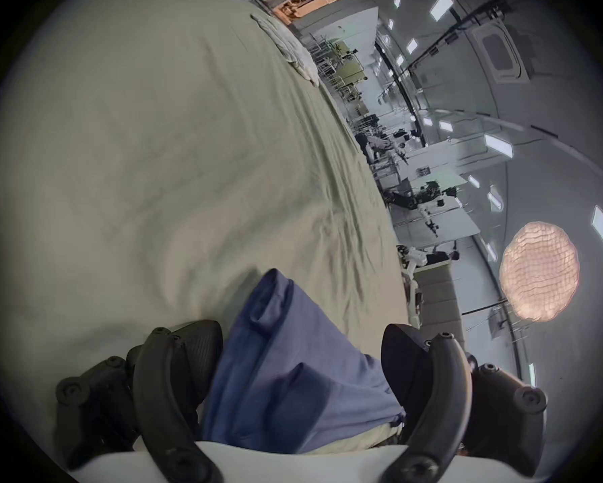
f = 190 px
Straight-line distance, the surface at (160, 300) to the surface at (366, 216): 52.1 cm.
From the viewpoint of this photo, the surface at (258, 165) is 18.2 cm away.
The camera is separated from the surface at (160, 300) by 8.3 cm.
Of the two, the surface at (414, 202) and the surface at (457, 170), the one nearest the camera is the surface at (414, 202).
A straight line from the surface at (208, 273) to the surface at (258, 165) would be 12.1 cm long.
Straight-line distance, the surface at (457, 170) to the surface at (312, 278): 690.2 cm.
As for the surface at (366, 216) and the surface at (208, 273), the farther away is the surface at (366, 216).
